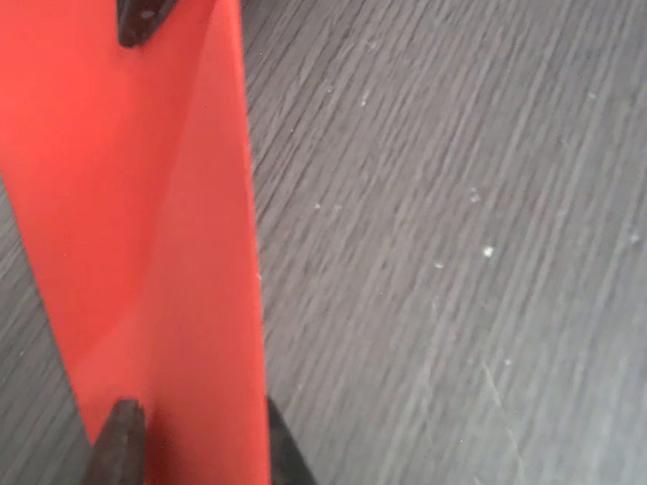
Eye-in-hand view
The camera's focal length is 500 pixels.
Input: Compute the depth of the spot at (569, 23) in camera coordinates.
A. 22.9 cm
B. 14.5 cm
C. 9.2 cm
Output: B.
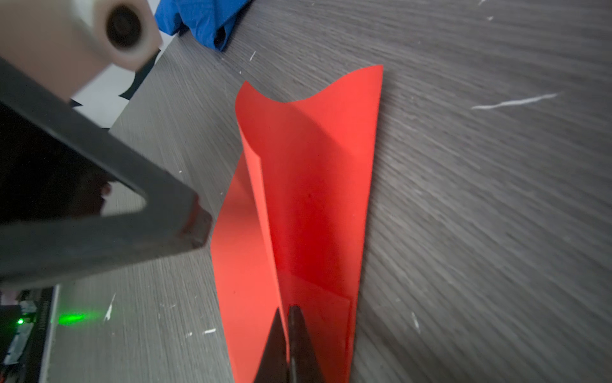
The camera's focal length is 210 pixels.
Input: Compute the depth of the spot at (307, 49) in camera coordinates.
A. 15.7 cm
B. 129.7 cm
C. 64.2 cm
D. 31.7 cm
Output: A.
